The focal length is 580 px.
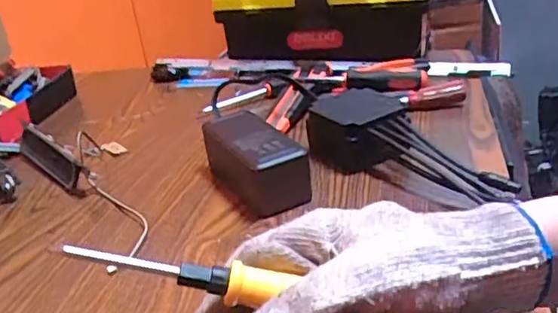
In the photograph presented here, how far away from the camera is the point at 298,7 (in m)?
0.786

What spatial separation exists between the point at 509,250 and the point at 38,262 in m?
0.364

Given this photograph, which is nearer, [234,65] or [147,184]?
[147,184]

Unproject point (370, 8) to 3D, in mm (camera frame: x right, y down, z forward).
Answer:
(118, -191, 752)

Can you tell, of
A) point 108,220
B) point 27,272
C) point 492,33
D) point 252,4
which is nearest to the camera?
point 27,272

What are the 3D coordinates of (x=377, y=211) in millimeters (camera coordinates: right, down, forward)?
(45, 25, 268)

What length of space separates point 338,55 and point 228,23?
17.3 centimetres

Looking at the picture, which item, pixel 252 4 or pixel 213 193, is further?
pixel 252 4

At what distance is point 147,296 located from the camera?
16.36 inches

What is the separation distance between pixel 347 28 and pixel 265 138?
1.209 feet

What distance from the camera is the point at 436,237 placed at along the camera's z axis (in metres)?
0.260

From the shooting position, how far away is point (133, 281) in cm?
43.2

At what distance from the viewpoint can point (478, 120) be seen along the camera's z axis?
0.606 meters

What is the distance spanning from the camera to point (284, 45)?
0.886m

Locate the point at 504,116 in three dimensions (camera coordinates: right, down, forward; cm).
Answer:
(33.1, -5.9, 85.8)

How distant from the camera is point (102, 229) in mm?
521

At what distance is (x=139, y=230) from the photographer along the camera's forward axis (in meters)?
0.505

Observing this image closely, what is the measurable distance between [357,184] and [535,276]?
0.274 m

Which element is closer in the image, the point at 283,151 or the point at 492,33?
the point at 283,151

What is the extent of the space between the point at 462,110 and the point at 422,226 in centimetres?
41.6

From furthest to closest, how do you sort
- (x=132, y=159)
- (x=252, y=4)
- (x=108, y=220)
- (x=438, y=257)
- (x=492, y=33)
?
1. (x=492, y=33)
2. (x=252, y=4)
3. (x=132, y=159)
4. (x=108, y=220)
5. (x=438, y=257)

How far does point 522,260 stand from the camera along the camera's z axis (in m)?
0.260
